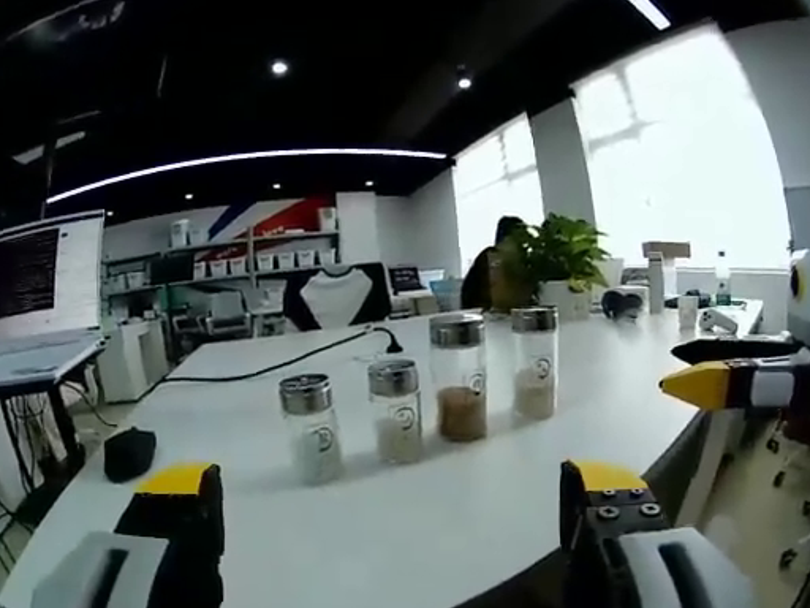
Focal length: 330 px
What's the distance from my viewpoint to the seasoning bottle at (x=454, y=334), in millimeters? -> About 306 mm.
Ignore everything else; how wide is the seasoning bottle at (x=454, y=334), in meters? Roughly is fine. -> About 0.05 m.
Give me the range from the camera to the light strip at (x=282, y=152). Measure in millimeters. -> About 3399 mm.
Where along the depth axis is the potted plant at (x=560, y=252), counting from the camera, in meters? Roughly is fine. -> About 0.99 m.
